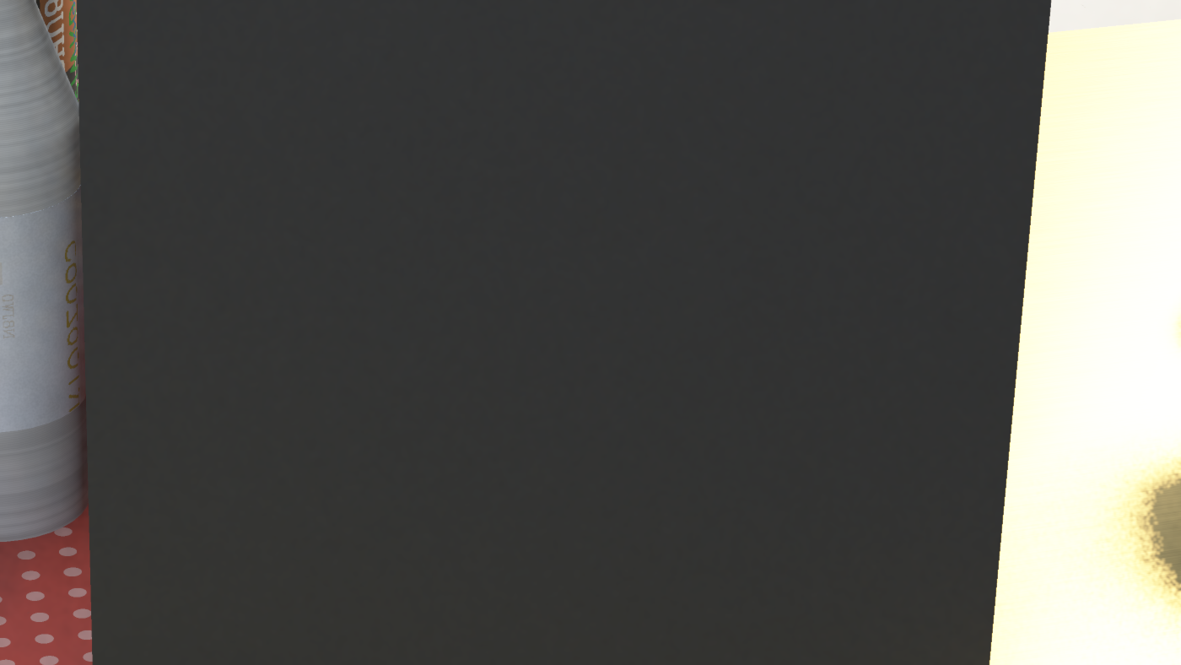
Looking through the camera, the surface at (557,51) is about 110.0 centimeters away.
The z-distance from the camera to the surface at (562,251) is 112.7 centimeters.
The surface at (562,251) lies at a distance from the surface at (927,71) of about 11.7 centimeters.
From where the picture was taken, the surface at (338,490) is about 115.9 centimeters away.
The straight-line distance between the surface at (114,391) and the surface at (962,634) is 26.6 centimeters.
The surface at (962,634) is at a depth of 118.9 centimeters.
